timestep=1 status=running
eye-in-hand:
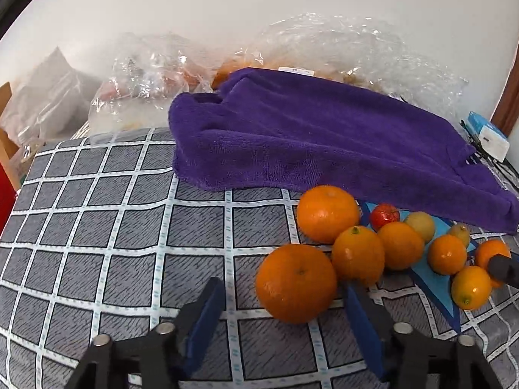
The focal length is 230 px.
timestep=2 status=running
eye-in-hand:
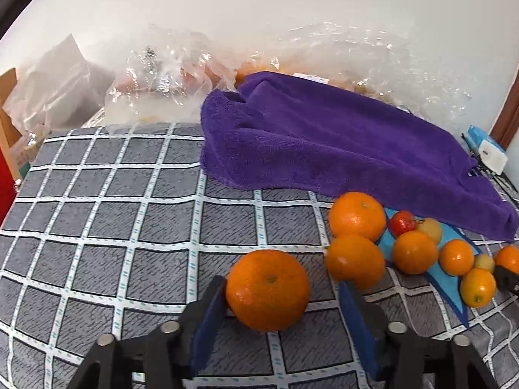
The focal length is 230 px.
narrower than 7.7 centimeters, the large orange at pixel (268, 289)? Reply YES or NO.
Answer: YES
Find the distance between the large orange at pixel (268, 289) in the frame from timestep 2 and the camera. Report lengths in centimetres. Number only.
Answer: 9.4
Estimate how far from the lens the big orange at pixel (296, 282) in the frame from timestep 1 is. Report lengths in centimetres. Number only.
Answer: 10.1
